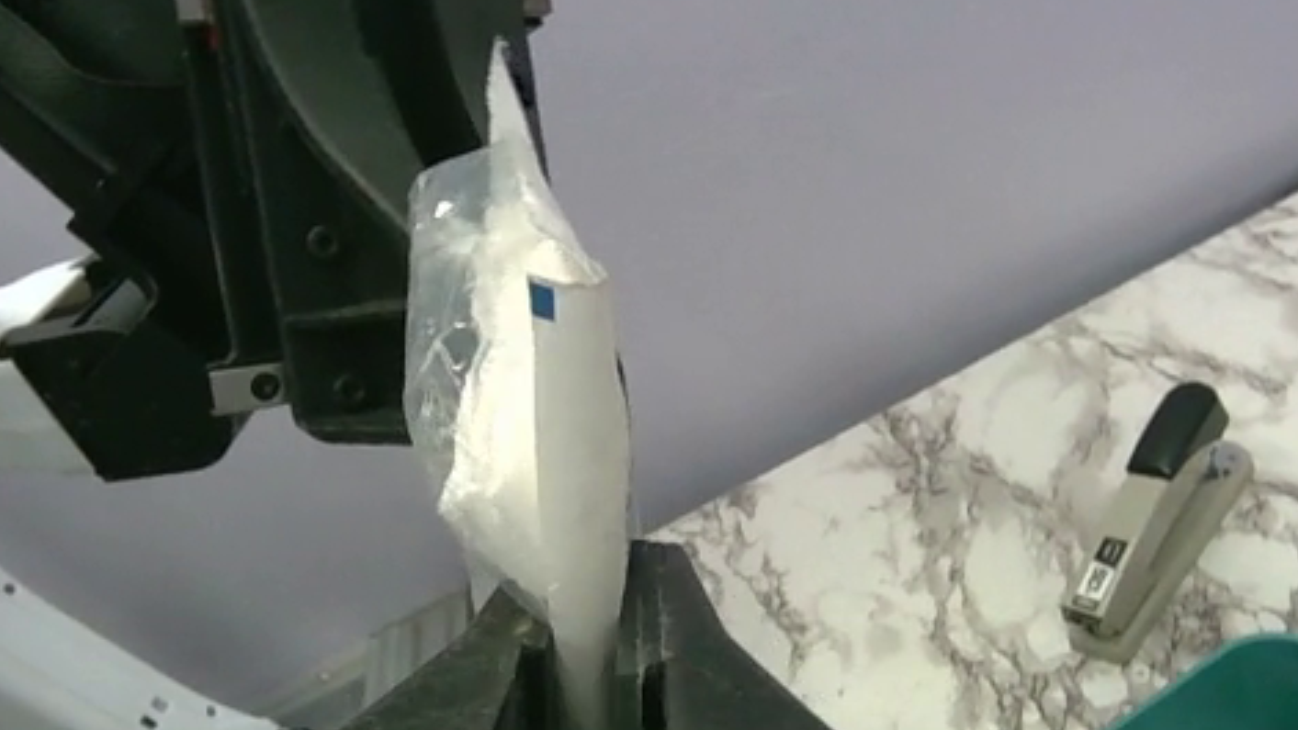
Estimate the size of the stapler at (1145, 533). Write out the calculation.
Physical size ≈ 14.6 cm
Edges: (1073, 644), (1225, 411)
Size in the image = sqrt((1225 - 1073)^2 + (644 - 411)^2) = 278 px
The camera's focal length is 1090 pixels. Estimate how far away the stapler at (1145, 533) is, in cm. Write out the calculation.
Depth = focal length * physical size / size in the image = 1090 * 14.6 / 278 = 57.2 cm
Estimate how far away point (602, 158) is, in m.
0.689
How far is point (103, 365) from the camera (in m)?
0.326
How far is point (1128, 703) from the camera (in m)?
0.513
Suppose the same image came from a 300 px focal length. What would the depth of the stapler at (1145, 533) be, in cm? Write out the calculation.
Depth = focal length * physical size / size in the image = 300 * 14.6 / 278 = 15.8 cm
